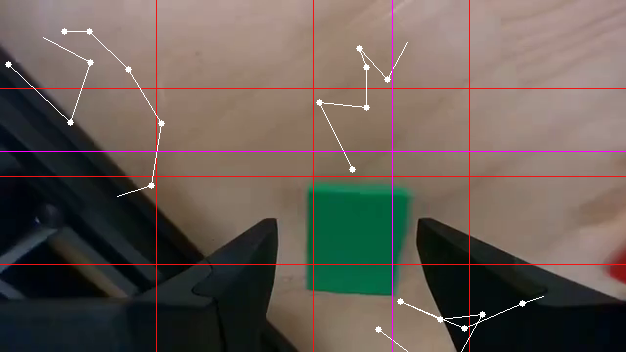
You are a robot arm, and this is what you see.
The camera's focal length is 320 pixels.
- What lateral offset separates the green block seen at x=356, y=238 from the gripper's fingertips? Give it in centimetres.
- right by 0.3 cm
